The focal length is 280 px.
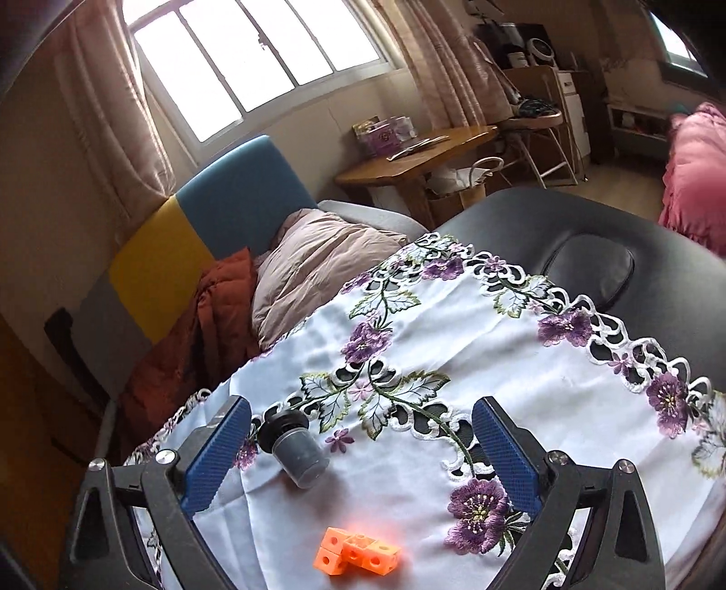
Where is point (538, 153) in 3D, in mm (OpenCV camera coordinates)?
(1169, -1079, 1321)

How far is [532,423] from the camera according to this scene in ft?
0.592

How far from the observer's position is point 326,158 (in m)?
1.087

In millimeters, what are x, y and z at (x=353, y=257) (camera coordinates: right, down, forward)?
(-14, -111, 509)

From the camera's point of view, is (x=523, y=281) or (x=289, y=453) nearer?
(x=289, y=453)

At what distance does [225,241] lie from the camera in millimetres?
785

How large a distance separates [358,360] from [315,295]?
0.223 meters

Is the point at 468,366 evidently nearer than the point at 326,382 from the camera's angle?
Yes

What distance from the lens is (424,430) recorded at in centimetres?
22.7

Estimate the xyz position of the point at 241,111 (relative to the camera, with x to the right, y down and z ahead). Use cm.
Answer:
(-52.0, -89.7, 88.7)

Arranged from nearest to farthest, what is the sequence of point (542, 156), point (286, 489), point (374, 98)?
1. point (286, 489)
2. point (374, 98)
3. point (542, 156)

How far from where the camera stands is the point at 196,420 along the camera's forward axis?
1.219ft

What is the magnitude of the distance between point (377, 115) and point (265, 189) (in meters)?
0.734

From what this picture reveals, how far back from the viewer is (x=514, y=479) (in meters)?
0.069

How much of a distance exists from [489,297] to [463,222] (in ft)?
0.643

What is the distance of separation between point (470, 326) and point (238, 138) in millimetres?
1196

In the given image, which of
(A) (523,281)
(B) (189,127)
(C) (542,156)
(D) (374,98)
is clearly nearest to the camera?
(A) (523,281)

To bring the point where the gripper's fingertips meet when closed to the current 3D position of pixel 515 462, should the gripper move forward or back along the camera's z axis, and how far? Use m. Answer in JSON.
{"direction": "back", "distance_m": 0.058}

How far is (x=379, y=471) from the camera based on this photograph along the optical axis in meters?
0.218

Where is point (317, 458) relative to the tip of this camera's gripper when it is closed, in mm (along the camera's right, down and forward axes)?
(-39, 85, 89)

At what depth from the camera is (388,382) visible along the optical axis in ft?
0.923

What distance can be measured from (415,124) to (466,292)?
126.3 cm

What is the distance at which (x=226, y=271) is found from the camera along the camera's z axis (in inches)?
25.23

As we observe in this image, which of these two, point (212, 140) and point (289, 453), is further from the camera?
point (212, 140)

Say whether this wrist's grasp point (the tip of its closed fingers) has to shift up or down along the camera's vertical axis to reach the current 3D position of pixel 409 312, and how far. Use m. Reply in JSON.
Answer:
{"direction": "up", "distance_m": 0.044}

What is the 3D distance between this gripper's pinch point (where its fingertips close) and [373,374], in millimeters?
172

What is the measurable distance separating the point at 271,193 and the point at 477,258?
0.713 m
